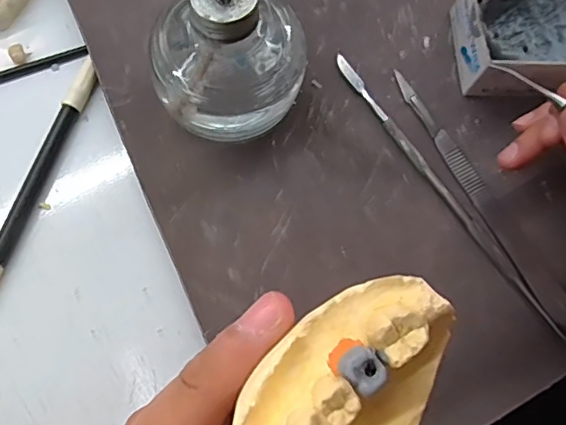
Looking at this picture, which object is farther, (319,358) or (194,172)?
(194,172)

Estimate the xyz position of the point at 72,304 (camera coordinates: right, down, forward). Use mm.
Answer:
(-99, 42, 252)

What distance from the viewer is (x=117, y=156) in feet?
0.889

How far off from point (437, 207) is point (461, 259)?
0.026 metres

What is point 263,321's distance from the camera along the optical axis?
0.385 ft

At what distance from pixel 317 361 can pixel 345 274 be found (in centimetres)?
14.9

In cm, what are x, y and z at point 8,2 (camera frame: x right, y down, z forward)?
(-15.2, -11.6, 27.6)

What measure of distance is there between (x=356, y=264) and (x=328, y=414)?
16.6cm

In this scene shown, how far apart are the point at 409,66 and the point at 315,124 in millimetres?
62

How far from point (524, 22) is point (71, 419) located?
11.55 inches

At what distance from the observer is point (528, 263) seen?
0.881 ft

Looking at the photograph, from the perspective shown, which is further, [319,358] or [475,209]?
[475,209]

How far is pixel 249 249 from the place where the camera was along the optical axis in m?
0.263

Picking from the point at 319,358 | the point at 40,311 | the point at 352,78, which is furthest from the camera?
the point at 352,78

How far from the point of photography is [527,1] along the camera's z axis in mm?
283

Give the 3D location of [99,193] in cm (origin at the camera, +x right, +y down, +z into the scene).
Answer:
(-9.3, -1.0, 26.6)

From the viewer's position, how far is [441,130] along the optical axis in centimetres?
27.9

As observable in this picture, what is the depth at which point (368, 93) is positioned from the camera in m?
0.281

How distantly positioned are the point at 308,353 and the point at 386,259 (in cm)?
15.7

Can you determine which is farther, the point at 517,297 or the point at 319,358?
the point at 517,297

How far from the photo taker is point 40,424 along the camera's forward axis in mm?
241

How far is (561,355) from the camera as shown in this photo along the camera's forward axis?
26.0 cm

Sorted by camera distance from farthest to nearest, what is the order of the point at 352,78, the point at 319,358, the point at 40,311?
the point at 352,78 → the point at 40,311 → the point at 319,358
